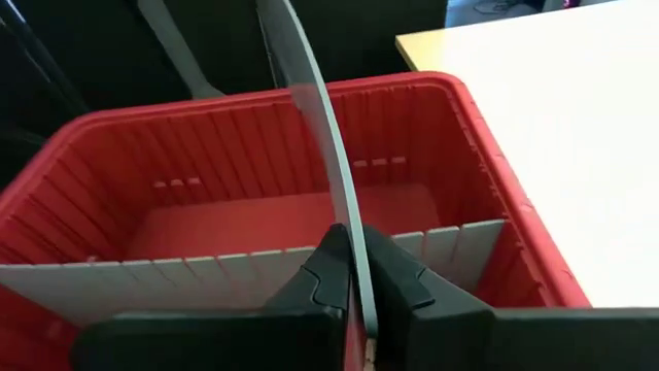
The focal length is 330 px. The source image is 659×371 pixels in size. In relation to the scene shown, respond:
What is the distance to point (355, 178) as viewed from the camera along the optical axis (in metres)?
0.579

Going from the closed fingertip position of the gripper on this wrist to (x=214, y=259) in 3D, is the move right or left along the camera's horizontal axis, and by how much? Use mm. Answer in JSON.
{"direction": "left", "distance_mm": 111}

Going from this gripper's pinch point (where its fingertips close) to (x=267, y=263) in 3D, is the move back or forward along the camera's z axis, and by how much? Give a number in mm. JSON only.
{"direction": "forward", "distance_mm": 209}

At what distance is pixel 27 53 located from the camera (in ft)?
2.430

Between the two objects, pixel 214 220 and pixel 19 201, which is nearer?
pixel 19 201

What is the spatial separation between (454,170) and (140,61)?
785 mm

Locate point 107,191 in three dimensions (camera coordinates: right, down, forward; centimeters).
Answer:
(-33.8, 1.2, 52.2)

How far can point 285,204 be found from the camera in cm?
59.3

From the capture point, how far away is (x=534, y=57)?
799 mm

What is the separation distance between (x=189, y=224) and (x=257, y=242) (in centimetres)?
13.6

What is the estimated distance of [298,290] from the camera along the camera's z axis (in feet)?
0.215

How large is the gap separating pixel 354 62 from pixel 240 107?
61.4 cm

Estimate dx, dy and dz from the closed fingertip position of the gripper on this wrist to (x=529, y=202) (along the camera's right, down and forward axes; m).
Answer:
(0.172, -0.002, 0.184)

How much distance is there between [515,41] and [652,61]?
0.279m

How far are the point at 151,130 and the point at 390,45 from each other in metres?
0.748

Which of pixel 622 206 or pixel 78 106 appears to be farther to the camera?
pixel 78 106

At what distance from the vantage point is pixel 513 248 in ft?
0.934

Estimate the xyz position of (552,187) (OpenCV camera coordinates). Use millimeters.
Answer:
(362, 5, 524)

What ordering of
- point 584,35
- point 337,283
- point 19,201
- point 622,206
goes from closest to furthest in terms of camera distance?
point 337,283, point 19,201, point 622,206, point 584,35

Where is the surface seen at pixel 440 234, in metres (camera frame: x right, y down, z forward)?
(0.106, 0.046, 0.301)

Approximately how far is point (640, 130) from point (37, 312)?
95.6 cm

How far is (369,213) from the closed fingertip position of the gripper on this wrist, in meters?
0.452

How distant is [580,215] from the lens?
1.580 ft

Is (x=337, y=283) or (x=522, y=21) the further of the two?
(x=522, y=21)

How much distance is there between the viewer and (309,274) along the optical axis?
0.234 feet

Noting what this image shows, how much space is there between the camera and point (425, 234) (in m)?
0.299

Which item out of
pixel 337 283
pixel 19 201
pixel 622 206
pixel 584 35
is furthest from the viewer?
pixel 584 35
